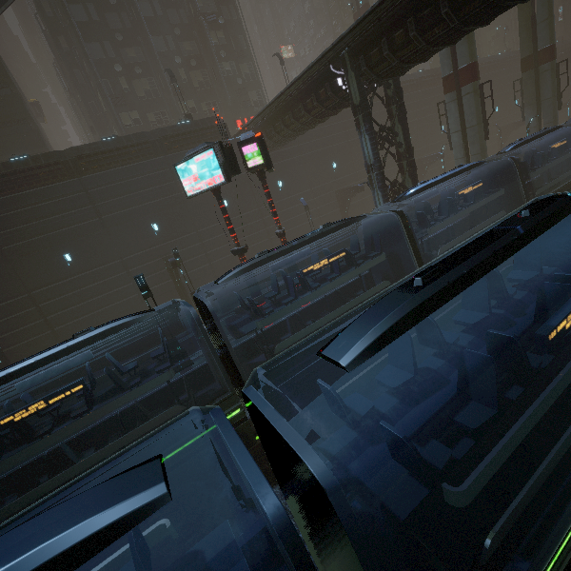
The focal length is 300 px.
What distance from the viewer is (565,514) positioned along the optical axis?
148 inches

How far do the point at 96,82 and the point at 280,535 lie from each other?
126 feet

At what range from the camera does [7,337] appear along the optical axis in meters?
19.9

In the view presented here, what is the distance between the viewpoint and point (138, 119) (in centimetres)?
3079

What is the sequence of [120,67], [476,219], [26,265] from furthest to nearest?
[120,67], [26,265], [476,219]

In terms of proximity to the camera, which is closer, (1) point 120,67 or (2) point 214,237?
(2) point 214,237

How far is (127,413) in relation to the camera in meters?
9.87

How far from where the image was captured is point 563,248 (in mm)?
7017

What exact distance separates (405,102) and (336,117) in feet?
33.8

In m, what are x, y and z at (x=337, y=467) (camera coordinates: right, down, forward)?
(0.72, 2.53, 4.19)

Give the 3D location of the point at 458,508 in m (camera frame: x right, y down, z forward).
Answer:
(2.76, 3.57, 4.81)

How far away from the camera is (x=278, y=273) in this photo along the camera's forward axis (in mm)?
27735

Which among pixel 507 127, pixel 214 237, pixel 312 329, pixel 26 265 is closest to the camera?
pixel 312 329

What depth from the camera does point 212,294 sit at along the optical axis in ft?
86.7

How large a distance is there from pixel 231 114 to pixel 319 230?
3064cm

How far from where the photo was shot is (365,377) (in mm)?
5268

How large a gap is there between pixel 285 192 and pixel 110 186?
14.4 meters

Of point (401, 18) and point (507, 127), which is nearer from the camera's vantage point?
point (401, 18)

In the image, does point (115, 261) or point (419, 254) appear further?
point (115, 261)

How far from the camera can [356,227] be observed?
33276 millimetres

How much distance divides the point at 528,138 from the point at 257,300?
1760 cm

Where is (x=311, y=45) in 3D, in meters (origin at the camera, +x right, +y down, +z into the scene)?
(5.64, -51.76, 66.39)

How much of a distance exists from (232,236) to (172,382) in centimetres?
692
